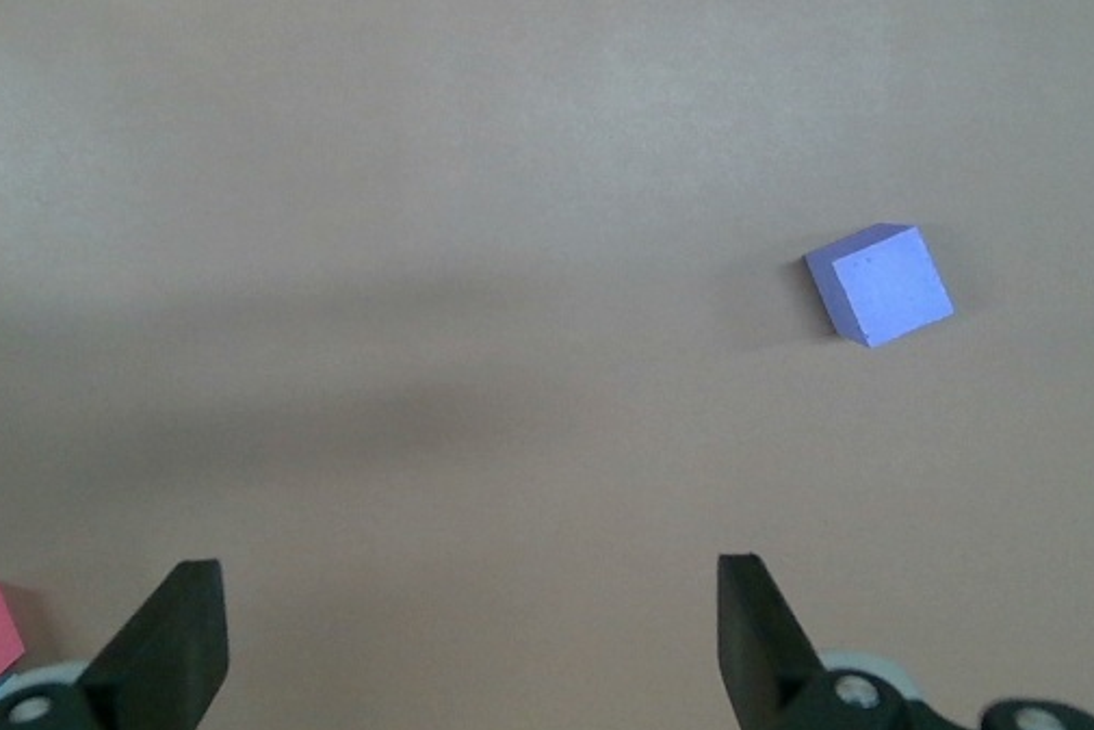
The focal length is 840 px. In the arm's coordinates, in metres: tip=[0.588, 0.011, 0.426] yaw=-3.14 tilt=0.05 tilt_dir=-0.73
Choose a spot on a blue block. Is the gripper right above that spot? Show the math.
Blue block: at (878, 280)
Spot straight below the gripper: (533, 299)
Gap right in the picture ~ 0.217 m
Gap up in the picture ~ 0.018 m
Picture right, in the arm's axes = (cos(yaw), sin(yaw)) = (cos(-3.14), sin(-3.14)) = (-1.000, -0.002)
Picture up, in the arm's axes = (-sin(yaw), cos(yaw)) = (0.002, -1.000)
Move = gap right * picture right + gap up * picture up = 0.217 * (-1.000, -0.002) + 0.018 * (0.002, -1.000) = (-0.217, -0.018) m
New position = tip + move = (0.588, 0.011) + (-0.217, -0.018) = (0.371, -0.007) m
Length of the move = sqrt((-0.217)**2 + (-0.018)**2) = 0.218 m
Lined up (within 0.02 m)? 0.218 >= 0.02, so no
